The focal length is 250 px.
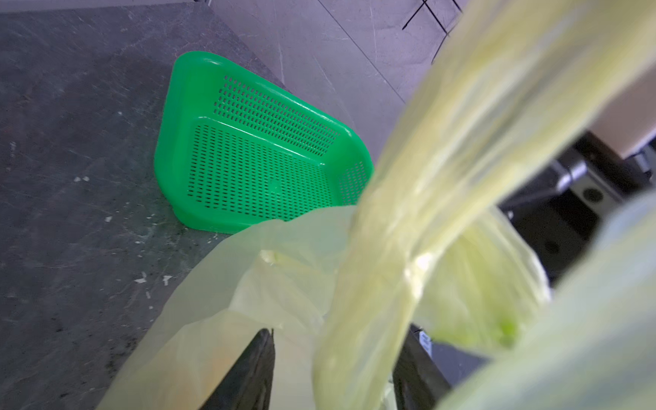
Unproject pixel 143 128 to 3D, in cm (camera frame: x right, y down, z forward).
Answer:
(-26.2, -10.2, 36.2)

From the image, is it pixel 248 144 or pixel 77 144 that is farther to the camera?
pixel 248 144

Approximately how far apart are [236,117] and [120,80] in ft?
0.535

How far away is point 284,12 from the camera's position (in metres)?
0.587

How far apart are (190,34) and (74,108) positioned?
0.290 m

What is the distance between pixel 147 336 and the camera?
26.2cm

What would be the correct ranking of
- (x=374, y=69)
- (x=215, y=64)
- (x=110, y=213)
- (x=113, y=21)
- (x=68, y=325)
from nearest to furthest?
(x=68, y=325)
(x=110, y=213)
(x=215, y=64)
(x=113, y=21)
(x=374, y=69)

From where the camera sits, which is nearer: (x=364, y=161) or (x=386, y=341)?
(x=386, y=341)

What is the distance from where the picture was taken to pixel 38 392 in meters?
0.211

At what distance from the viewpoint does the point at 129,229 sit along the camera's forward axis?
0.298 metres

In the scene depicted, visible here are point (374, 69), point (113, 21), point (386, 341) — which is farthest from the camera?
point (374, 69)

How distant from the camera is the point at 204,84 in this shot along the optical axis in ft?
1.274

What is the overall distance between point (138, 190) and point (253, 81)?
230 millimetres

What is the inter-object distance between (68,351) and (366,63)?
65.7 cm

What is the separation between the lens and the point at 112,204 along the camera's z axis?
0.298 m

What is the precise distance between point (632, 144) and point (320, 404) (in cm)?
14.4

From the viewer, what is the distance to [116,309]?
261mm

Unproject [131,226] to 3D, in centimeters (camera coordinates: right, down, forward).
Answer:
(-23.0, 2.3, 30.1)

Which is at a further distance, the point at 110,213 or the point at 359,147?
the point at 359,147

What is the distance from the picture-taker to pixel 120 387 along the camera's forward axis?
0.233 meters

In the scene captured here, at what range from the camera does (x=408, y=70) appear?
58.0cm

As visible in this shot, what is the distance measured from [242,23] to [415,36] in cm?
42.0

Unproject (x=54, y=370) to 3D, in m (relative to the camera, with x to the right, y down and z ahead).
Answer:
(-0.232, 0.132, 0.220)
